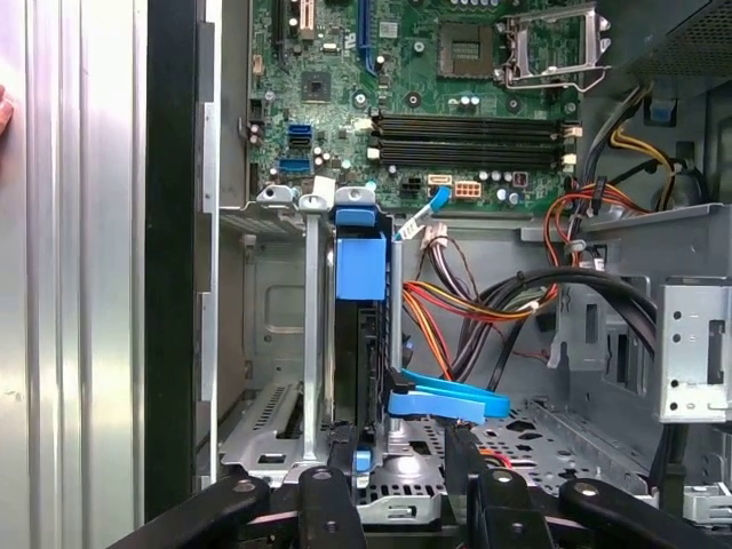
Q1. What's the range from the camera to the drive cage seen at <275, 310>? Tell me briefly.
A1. Roughly 35.6 cm from the viewpoint.

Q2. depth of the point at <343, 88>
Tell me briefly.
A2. 34.0 cm from the camera.

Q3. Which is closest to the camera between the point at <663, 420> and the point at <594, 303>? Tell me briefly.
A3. The point at <663, 420>.

